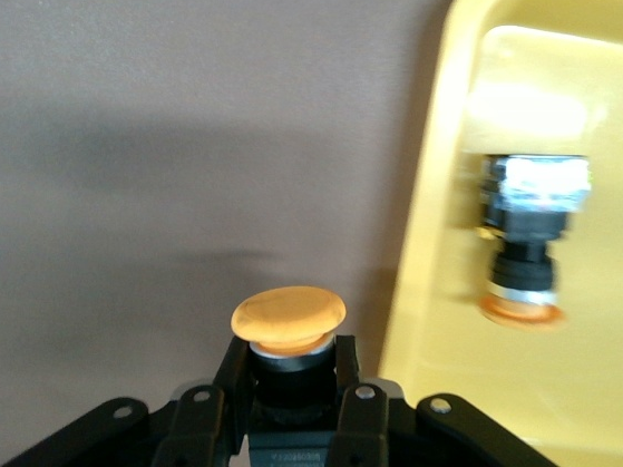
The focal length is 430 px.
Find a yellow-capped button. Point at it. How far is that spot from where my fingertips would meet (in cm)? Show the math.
Where the fingertips would meet: at (294, 358), depth ~ 16.4 cm
Yellow-capped button: at (289, 321), depth ~ 13.6 cm
Ahead = object depth - fingertip depth = 13.6 - 16.4 = -2.8 cm
Right of the fingertips ~ 0.0 cm
Down from the fingertips ~ -2.2 cm
Distance = sqrt(ahead**2 + right**2 + down**2) = sqrt((-2.8)**2 + 0.0**2 + (-2.2)**2) = 3.6 cm
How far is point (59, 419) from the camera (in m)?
0.234
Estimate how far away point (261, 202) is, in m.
0.215
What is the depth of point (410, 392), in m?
0.210
